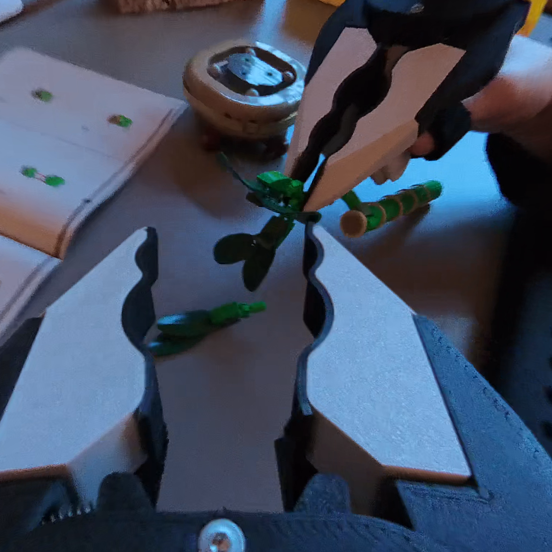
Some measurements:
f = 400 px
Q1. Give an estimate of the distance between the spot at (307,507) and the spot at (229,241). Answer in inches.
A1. 6.2 inches

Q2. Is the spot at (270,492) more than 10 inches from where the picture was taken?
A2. No

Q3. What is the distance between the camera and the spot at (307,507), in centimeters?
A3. 5.9 centimeters

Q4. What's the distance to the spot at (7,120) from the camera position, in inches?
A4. 11.6 inches

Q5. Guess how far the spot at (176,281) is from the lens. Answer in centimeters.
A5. 25.2 centimeters

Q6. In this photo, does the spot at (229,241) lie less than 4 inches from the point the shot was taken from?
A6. No

